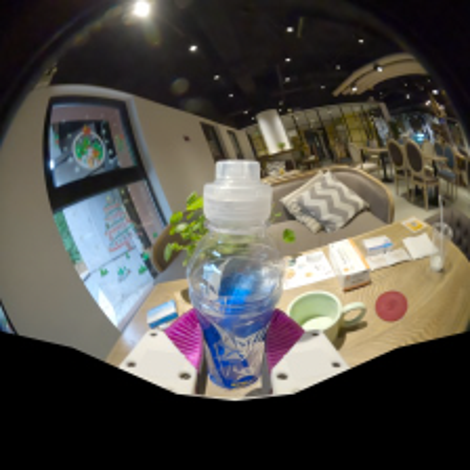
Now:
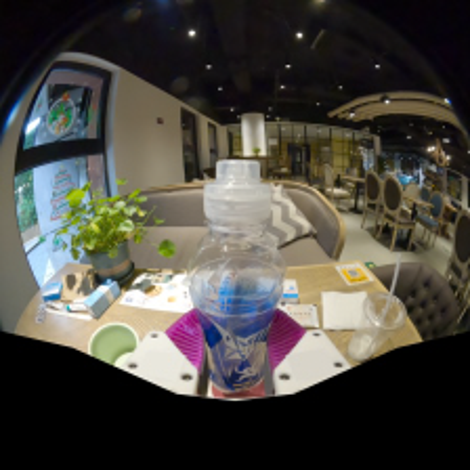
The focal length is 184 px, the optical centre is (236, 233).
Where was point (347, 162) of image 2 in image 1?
[365, 135]
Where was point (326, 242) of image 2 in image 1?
[380, 211]
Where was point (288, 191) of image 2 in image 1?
[336, 175]
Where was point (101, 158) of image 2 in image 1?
[145, 184]
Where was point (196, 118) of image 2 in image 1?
[215, 129]
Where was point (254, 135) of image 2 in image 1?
[274, 131]
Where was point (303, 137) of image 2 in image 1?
[318, 122]
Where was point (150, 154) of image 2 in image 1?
[188, 171]
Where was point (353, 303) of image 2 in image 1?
[422, 241]
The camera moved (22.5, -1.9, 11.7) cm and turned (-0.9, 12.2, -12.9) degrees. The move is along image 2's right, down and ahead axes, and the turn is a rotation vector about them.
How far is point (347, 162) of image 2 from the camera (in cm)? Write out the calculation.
Same point in image 1: (365, 135)
Lens distortion: too large to triangulate
Depth by eye ≈ 538.0 cm
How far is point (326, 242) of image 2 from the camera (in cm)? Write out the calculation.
Same point in image 1: (380, 211)
Lens distortion: too large to triangulate
Depth by eye ≈ 102.6 cm
